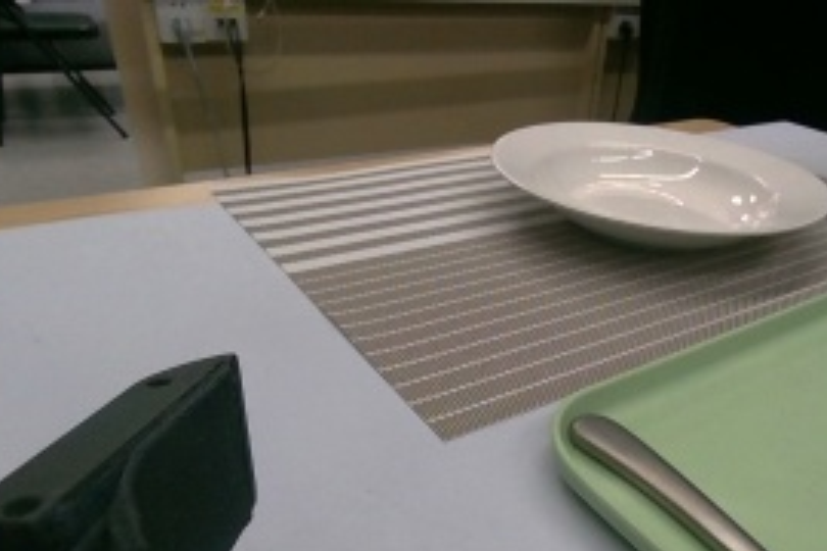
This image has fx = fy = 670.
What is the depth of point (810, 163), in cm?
59.8
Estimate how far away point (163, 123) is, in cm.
142.7
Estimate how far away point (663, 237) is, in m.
0.36
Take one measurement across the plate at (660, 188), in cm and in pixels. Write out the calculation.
True size ≈ 19.7 cm
Opposite edges: (495, 161), (824, 213)
Apparent size = √((824 - 495)² + (213 - 161)²) = 333 px
